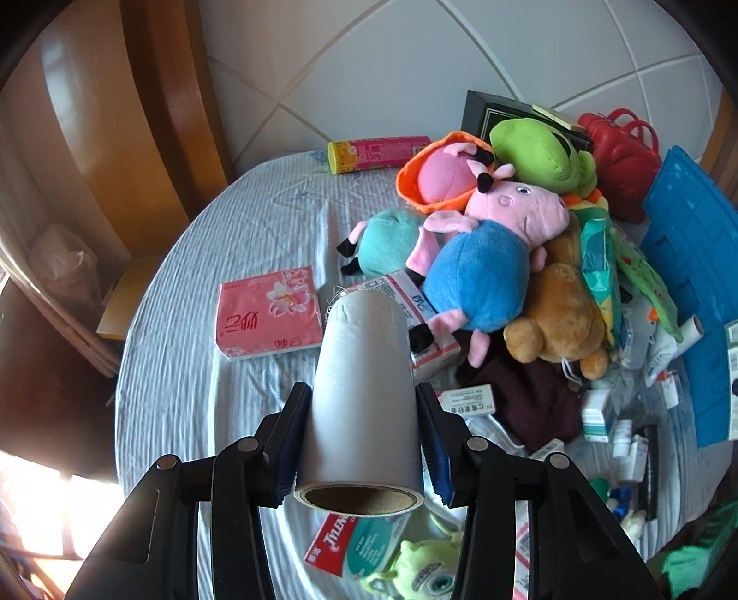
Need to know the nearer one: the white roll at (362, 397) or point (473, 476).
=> The nearer one is point (473, 476).
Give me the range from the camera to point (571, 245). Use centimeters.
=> It's 25.7cm away.
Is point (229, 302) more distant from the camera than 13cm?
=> yep
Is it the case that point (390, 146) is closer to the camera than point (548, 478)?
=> nope
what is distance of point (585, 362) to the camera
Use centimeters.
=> Looks like 24.4cm.
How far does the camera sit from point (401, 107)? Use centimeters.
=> Estimated at 50.2cm.
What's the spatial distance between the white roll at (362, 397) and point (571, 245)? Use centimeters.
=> About 30.4cm, straight-line.
